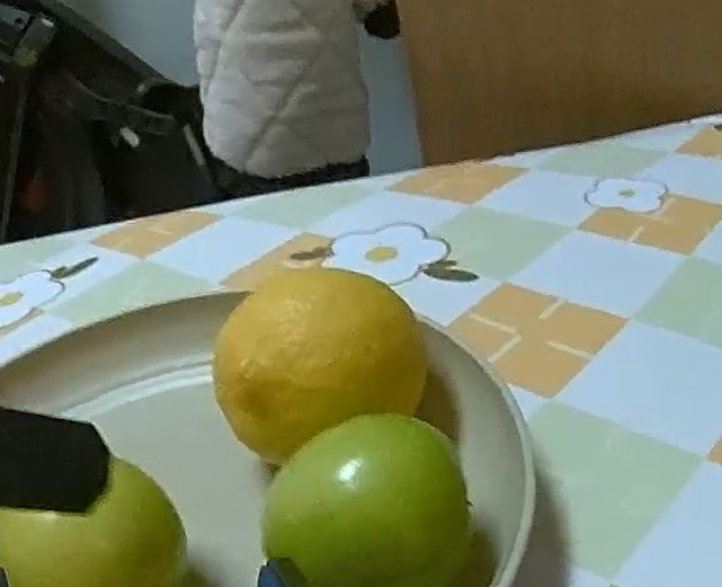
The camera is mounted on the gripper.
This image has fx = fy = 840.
Question: I need to know if the point at <60, 402> is closer than 5 inches to the camera.
Answer: no

Question: Along the viewing direction, how far away is the lemon at <317, 361>?
Answer: It's 8.1 inches away.

Question: What is the depth value of the point at <123, 26>?
Answer: About 53.8 inches from the camera.

